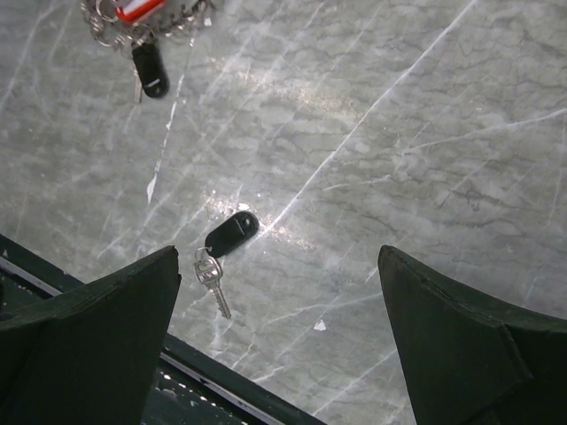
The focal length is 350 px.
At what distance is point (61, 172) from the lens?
0.32 m

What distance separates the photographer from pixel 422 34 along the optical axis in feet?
0.72

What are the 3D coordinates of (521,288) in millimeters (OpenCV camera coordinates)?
(145, 49, 216)

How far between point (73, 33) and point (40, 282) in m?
0.25

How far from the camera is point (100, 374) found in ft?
0.29

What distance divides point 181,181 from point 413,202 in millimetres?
180

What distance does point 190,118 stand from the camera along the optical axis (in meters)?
0.28

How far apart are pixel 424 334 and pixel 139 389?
3.56 inches

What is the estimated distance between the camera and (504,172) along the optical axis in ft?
0.70

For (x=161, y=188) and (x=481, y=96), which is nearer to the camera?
(x=481, y=96)

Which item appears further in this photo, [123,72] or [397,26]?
[123,72]

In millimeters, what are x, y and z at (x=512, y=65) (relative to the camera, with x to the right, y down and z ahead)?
(133, -86, 205)

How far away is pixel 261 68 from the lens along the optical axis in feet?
0.83

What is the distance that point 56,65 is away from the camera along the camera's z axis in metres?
0.31

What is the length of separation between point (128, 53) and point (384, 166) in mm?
229

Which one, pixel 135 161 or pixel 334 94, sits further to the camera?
pixel 135 161

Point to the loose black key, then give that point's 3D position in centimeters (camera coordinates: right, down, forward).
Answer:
(232,233), at (-4.4, 1.7, 26.9)

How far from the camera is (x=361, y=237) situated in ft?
0.80
